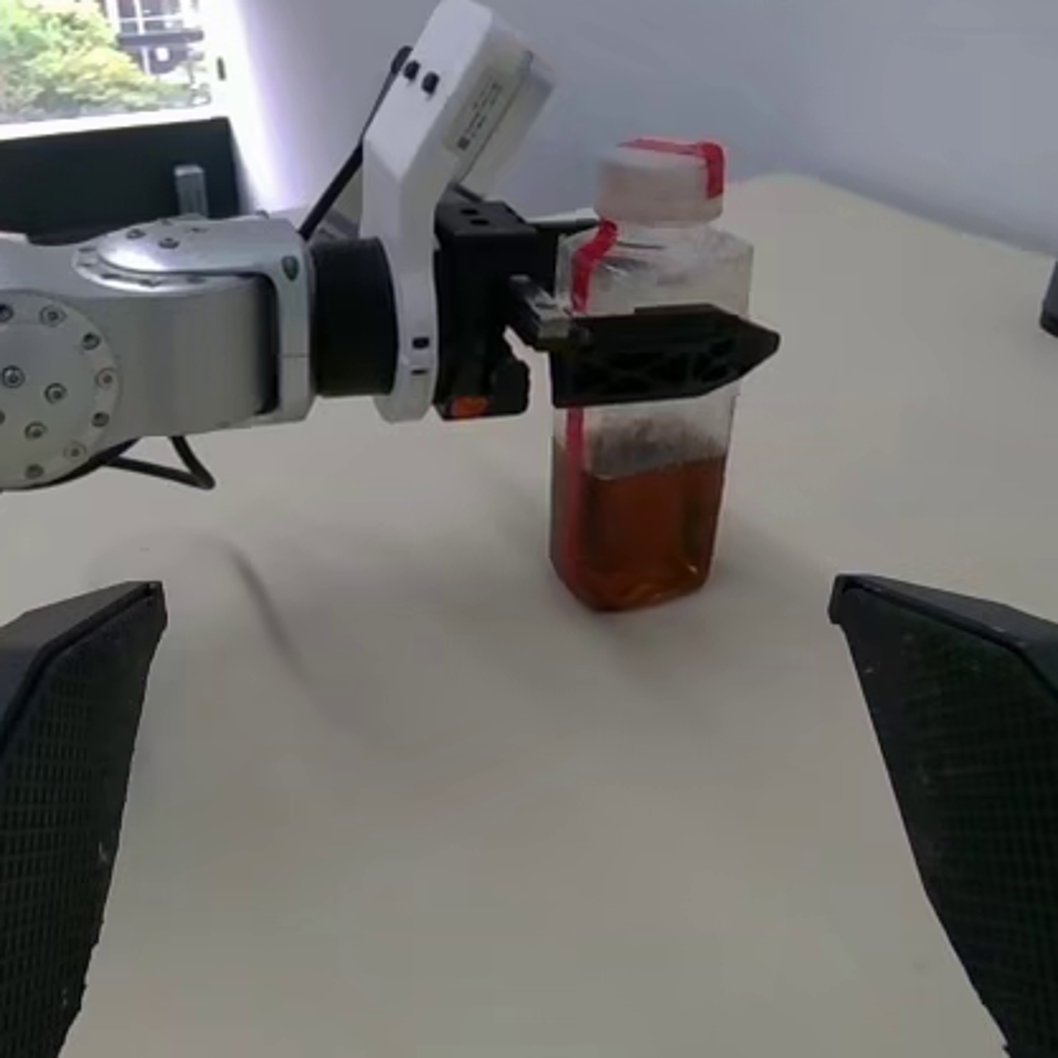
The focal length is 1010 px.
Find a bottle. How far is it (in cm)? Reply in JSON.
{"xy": [635, 498], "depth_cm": 34.5}
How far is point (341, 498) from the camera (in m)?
0.44
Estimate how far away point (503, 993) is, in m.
0.24
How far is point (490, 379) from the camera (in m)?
0.33
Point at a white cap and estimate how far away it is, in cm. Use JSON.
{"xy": [658, 181], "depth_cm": 29.6}
